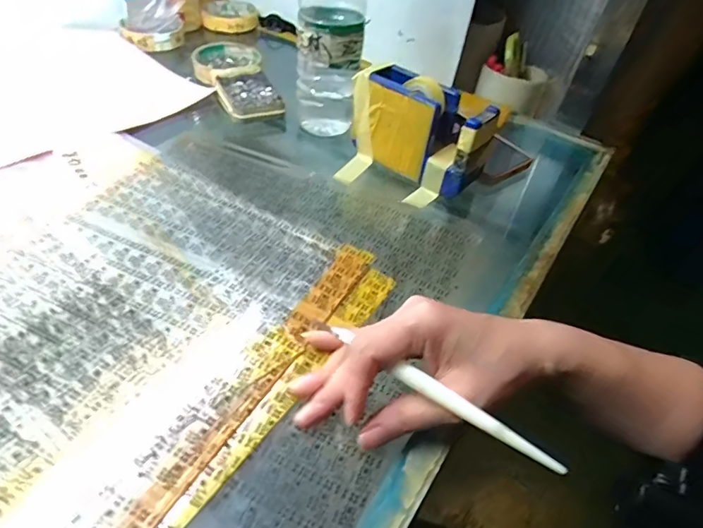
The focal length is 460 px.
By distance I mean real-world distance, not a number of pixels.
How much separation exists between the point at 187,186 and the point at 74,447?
0.765ft

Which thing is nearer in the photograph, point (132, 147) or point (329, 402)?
point (329, 402)

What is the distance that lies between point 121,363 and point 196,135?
0.276 metres

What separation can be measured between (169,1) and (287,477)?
0.679 meters

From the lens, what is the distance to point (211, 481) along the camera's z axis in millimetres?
239

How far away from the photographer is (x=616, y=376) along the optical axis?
0.897ft

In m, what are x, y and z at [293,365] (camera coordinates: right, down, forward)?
(-0.037, 0.064, 0.290)

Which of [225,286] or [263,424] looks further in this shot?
[225,286]

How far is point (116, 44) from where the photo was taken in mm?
600

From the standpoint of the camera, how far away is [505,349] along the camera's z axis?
261 mm

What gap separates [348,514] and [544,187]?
0.529 m

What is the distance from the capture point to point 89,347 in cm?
28.2

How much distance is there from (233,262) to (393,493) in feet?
0.630

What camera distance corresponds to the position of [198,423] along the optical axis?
25.6 centimetres

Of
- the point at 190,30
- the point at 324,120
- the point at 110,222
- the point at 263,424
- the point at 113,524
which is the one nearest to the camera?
the point at 113,524

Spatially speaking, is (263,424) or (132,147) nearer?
(263,424)

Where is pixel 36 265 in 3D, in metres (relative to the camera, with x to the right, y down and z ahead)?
(-0.224, 0.001, 0.326)

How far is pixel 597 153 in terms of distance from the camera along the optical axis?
1.778 feet

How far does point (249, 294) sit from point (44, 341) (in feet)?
0.418

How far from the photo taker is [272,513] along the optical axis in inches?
9.11

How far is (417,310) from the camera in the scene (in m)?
0.253

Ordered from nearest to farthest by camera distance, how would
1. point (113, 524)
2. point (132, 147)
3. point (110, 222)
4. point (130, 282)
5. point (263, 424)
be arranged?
point (113, 524)
point (263, 424)
point (130, 282)
point (110, 222)
point (132, 147)

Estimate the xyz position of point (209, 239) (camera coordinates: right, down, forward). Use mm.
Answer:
(-111, -19, 357)
